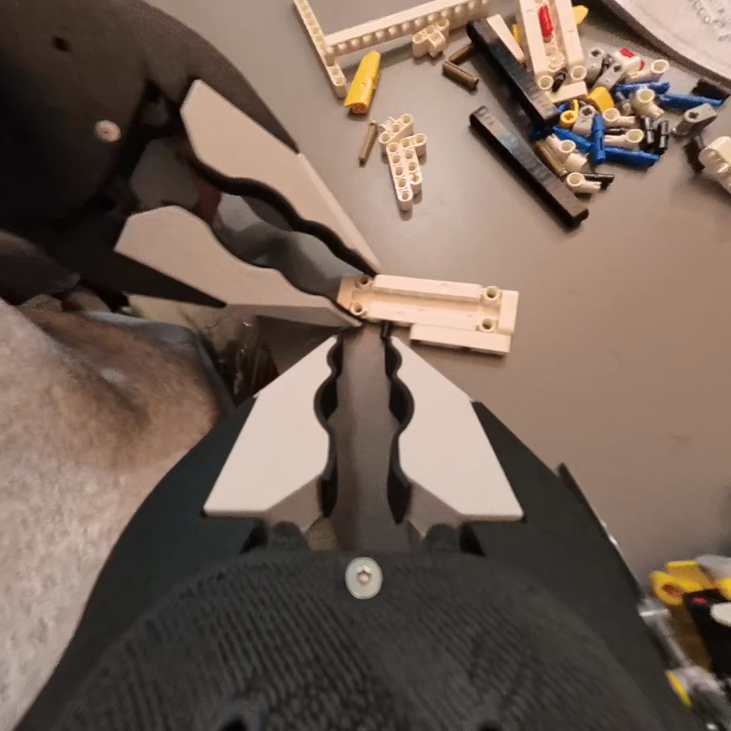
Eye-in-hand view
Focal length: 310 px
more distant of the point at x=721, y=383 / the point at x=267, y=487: the point at x=721, y=383
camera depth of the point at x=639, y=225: 0.15 metres
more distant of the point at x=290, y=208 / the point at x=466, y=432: the point at x=290, y=208
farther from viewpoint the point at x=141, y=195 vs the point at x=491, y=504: the point at x=141, y=195
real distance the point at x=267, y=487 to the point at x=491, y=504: 0.05 metres
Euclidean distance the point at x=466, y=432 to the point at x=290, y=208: 0.11 metres
